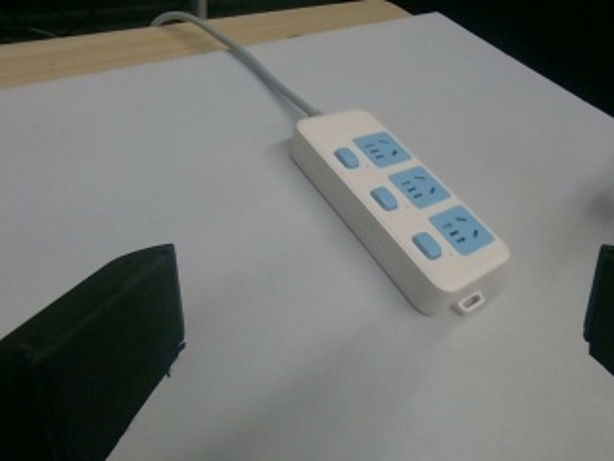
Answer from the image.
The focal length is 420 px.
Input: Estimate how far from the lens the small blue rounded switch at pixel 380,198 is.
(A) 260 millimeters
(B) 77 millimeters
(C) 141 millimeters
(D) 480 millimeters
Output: (A) 260 millimeters
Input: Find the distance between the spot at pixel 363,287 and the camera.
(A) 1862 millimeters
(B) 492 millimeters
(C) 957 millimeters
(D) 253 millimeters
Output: (D) 253 millimeters
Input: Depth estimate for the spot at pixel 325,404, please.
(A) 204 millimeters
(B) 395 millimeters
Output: (A) 204 millimeters
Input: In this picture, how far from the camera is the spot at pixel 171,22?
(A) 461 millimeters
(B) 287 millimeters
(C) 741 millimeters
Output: (A) 461 millimeters
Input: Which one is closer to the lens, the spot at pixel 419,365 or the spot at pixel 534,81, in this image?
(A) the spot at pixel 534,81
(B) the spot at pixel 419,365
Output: (B) the spot at pixel 419,365
